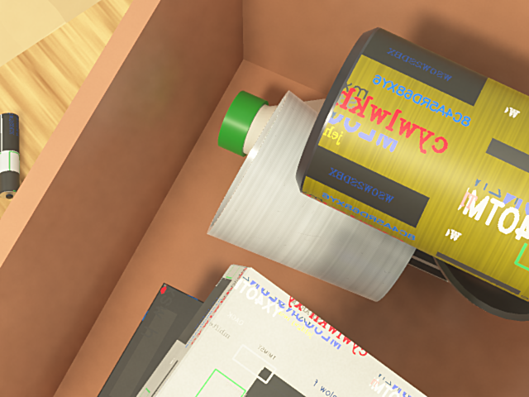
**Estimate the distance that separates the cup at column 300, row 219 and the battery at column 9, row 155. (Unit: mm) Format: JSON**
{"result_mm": 188}

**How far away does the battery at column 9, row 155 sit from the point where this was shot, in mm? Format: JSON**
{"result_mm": 788}

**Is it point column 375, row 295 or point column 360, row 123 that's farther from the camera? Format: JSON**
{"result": "point column 375, row 295"}

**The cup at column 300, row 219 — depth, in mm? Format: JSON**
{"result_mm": 671}

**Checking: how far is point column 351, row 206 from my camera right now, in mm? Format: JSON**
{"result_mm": 620}

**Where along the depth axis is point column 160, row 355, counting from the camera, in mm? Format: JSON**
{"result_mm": 692}

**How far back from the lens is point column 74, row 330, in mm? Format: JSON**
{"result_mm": 731}

